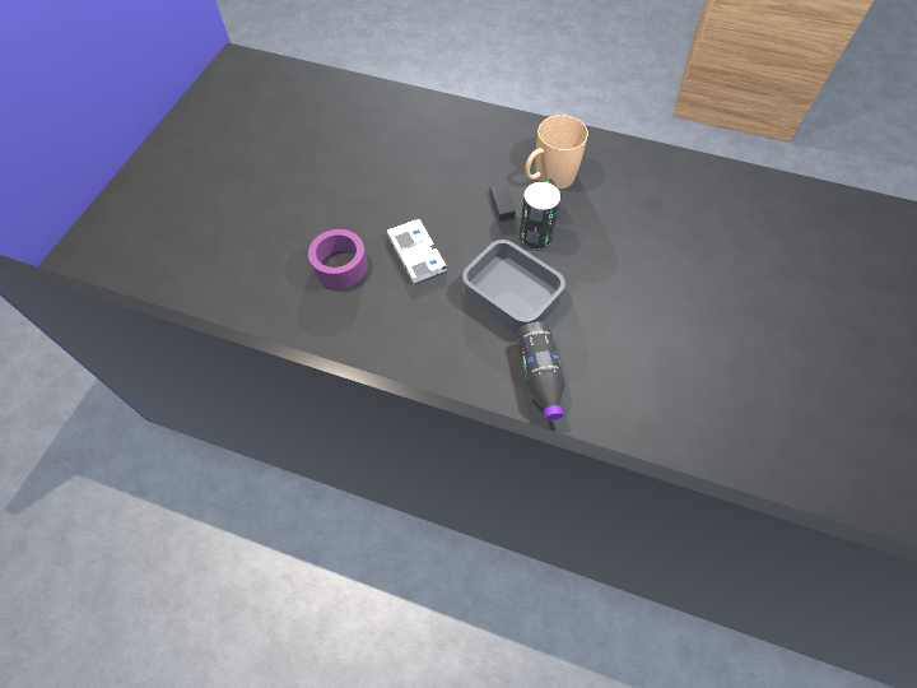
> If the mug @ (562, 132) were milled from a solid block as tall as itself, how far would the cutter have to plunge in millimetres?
108 millimetres
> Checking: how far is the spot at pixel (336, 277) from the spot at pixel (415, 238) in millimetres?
176 millimetres
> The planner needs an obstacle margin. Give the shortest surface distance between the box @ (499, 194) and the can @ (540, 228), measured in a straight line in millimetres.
29 millimetres
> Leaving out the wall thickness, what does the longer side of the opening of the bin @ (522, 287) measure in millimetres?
149 millimetres
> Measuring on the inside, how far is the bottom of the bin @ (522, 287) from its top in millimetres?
40 millimetres
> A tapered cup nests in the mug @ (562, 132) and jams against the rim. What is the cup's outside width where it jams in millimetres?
94 millimetres
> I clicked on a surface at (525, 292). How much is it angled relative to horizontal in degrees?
0°
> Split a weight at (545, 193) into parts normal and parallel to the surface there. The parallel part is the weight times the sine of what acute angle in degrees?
0°
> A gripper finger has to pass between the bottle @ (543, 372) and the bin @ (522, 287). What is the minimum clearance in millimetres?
11 millimetres
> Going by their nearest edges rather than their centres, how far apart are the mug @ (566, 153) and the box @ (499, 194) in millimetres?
45 millimetres
